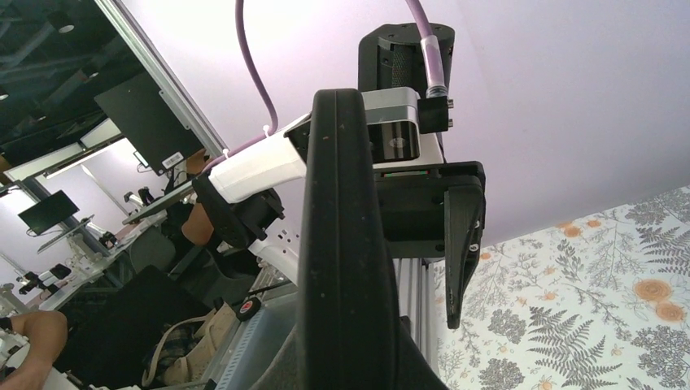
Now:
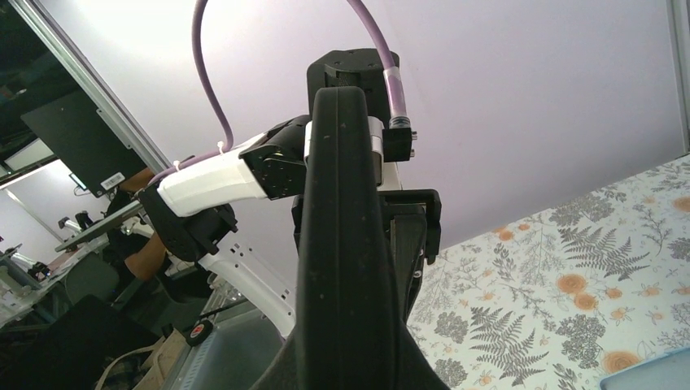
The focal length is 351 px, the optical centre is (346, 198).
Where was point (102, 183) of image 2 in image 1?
[163, 162]
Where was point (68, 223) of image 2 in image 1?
[132, 197]
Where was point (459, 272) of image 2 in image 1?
[516, 268]
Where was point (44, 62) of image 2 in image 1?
[113, 46]
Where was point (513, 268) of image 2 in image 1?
[580, 268]
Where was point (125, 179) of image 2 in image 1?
[184, 159]
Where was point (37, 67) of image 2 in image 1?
[108, 51]
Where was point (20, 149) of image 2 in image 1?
[93, 128]
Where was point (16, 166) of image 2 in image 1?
[89, 144]
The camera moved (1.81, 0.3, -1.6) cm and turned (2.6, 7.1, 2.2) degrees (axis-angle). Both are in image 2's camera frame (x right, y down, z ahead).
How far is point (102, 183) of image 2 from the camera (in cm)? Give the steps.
In image 1: (163, 162)
Lens distortion: small
With the camera's turn undone = (163, 162) rotated by (-2.6, -7.1, -2.2) degrees = (103, 184)
Parallax in x = 103 - 102 = 1 px, too small to triangulate
Depth: about 85.0 cm
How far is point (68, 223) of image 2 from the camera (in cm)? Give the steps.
In image 1: (132, 197)
Lens distortion: small
With the camera's turn undone = (132, 197) rotated by (-2.6, -7.1, -2.2) degrees = (67, 223)
Parallax in x = 67 - 68 = -1 px, too small to triangulate
Depth: about 336.4 cm
